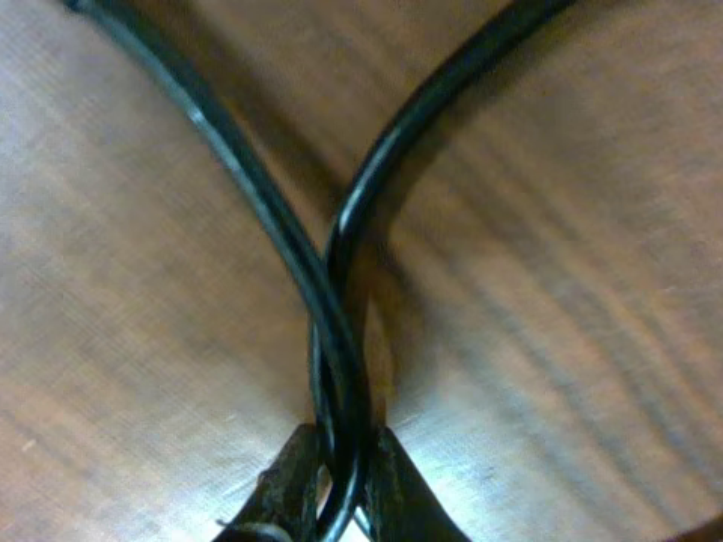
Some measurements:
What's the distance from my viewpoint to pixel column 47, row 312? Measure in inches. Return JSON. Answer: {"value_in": 3.5}
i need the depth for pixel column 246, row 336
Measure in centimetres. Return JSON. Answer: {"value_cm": 9.2}
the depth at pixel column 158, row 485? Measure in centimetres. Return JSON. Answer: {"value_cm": 9.9}
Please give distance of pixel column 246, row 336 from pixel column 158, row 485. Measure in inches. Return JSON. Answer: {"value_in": 1.5}
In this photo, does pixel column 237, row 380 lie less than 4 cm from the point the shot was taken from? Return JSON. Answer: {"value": false}
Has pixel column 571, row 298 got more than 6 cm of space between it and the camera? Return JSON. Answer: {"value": true}
